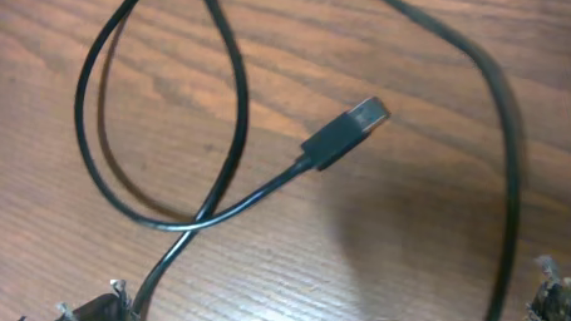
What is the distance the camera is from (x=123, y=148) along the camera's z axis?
227 millimetres

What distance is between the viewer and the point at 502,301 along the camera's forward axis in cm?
15.0

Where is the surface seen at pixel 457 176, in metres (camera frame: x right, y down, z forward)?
(0.073, 0.007, 0.168)

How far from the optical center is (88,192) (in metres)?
0.227

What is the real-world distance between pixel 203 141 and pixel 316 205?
2.70 inches

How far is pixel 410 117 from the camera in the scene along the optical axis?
18.1cm

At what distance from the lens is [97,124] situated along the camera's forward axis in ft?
0.775

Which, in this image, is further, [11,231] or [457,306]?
[11,231]

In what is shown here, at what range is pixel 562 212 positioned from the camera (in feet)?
0.497

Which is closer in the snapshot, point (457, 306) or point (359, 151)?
point (457, 306)

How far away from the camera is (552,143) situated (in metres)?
0.159

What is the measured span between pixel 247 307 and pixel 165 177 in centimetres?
7.9

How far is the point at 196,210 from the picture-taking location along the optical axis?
20.3 centimetres

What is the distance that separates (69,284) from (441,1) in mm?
233

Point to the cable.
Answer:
(512, 152)

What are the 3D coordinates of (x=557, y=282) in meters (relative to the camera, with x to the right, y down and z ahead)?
(0.103, 0.046, 0.144)

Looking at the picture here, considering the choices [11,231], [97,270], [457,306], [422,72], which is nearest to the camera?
[457,306]

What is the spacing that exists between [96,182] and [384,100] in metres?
0.156
